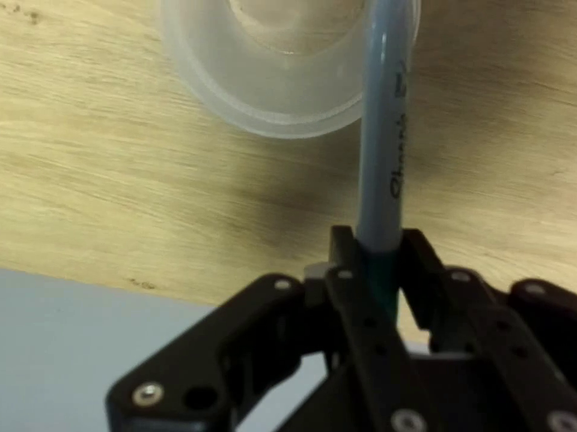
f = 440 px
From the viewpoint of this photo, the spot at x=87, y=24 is 279 millimetres away.
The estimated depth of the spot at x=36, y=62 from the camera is 296 millimetres.
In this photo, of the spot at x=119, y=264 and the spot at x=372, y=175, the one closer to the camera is the spot at x=372, y=175.
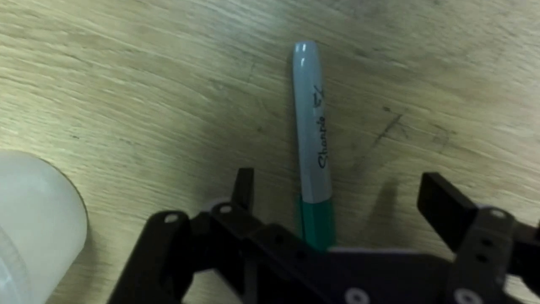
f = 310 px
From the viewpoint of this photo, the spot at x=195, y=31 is 167 millimetres away.
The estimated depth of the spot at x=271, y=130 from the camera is 183 millimetres.
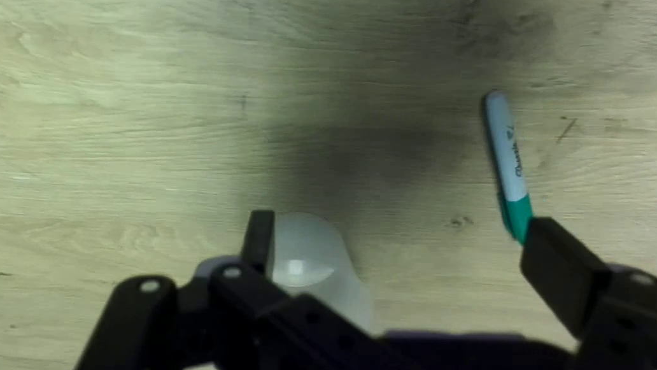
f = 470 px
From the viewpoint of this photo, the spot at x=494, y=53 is 323 millimetres away.
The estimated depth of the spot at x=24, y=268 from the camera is 398 millimetres.
